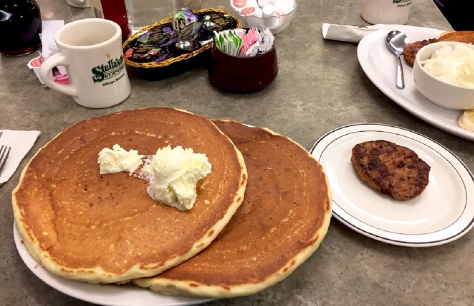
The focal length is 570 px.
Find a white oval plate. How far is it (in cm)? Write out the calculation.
Location: (411, 94)
Edge pixels: (368, 34), (469, 139)
Apparent size = sqrt((469 - 368)^2 + (139 - 34)^2) = 146 px
Physical size ≈ 19.1 cm
Distance from the camera = focal length * physical size / apparent size = 570 * 19.1 / 146 = 74.6 cm
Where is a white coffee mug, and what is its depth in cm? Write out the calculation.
Location: (89, 63)
Edge pixels: (76, 20), (105, 107)
Apparent size = sqrt((105 - 76)^2 + (107 - 20)^2) = 92 px
Physical size ≈ 11.0 cm
Distance from the camera = focal length * physical size / apparent size = 570 * 11.0 / 92 = 68.2 cm
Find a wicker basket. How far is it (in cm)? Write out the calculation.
Location: (182, 56)
Edge pixels: (126, 62), (235, 17)
Apparent size = sqrt((235 - 126)^2 + (62 - 17)^2) = 118 px
Physical size ≈ 15.4 cm
Distance from the camera = focal length * physical size / apparent size = 570 * 15.4 / 118 = 74.4 cm
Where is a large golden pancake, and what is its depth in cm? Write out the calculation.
Location: (120, 201)
Edge pixels: (20, 226), (244, 164)
Apparent size = sqrt((244 - 20)^2 + (226 - 164)^2) = 232 px
Physical size ≈ 22.0 cm
Distance from the camera = focal length * physical size / apparent size = 570 * 22.0 / 232 = 54.1 cm
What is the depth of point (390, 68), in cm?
77.7
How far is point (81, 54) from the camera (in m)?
0.663
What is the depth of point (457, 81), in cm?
67.8
